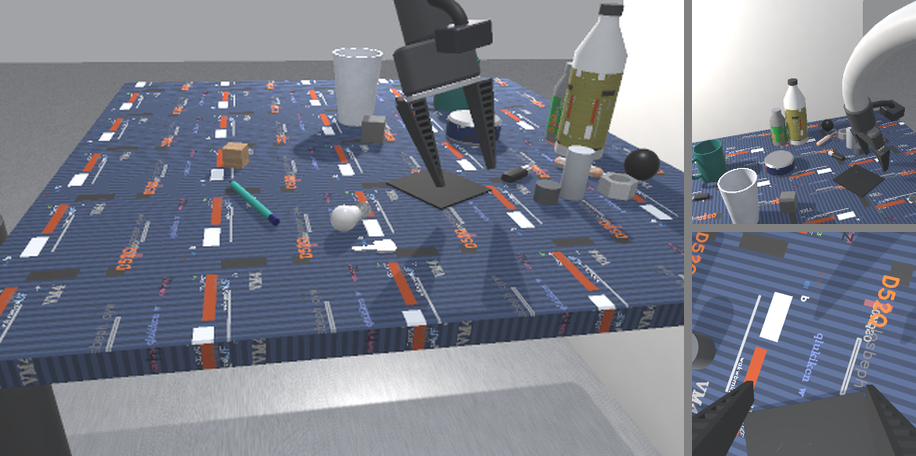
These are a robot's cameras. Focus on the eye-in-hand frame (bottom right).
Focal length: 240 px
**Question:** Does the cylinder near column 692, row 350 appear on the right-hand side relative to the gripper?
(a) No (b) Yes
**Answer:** a

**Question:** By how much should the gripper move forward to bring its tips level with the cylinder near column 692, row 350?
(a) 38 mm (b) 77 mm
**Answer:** a

